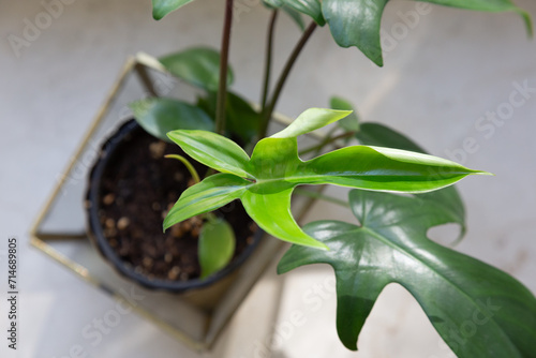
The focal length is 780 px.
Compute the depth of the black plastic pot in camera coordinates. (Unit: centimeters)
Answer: 61.3 cm
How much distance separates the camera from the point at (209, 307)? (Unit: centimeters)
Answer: 70.4 cm
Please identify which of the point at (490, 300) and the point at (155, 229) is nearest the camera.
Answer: the point at (490, 300)
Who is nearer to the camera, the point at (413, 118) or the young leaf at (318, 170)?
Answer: the young leaf at (318, 170)
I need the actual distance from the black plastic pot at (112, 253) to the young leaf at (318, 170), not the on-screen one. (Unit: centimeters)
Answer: 24.4 cm
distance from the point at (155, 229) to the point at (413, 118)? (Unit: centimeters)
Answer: 28.3 cm
